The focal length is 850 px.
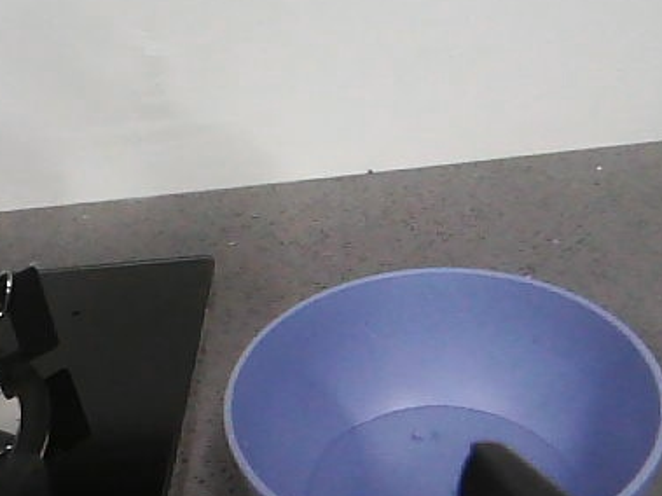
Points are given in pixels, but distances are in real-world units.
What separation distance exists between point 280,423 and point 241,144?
11.49 inches

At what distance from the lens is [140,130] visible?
587 mm

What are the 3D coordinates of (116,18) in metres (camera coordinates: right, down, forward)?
(-0.138, -0.147, 0.546)

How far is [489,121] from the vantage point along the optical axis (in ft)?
1.971

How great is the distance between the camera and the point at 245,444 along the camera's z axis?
31.5 cm

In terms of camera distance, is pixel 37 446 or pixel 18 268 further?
pixel 18 268

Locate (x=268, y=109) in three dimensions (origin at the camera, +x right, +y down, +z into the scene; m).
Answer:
(-0.043, -0.095, 0.586)

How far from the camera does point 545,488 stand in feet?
0.329

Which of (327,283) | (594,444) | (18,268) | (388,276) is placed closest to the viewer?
(594,444)

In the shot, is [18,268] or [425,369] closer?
[425,369]

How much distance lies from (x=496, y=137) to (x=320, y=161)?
0.402 ft

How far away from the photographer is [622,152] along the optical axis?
1.927ft

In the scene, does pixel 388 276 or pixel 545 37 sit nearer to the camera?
pixel 388 276

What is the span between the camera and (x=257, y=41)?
561 millimetres

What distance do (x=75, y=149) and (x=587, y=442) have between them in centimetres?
40.7

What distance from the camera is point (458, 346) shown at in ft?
1.224

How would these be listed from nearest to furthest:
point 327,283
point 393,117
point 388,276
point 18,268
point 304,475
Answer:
point 304,475, point 388,276, point 327,283, point 18,268, point 393,117

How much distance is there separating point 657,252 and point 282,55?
0.259m

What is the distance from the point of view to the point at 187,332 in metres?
0.456

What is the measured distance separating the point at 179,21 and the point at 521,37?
0.221m

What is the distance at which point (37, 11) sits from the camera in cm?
54.0

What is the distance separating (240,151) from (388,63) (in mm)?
118

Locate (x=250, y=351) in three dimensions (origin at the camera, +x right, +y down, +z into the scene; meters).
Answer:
(-0.032, 0.042, 0.342)
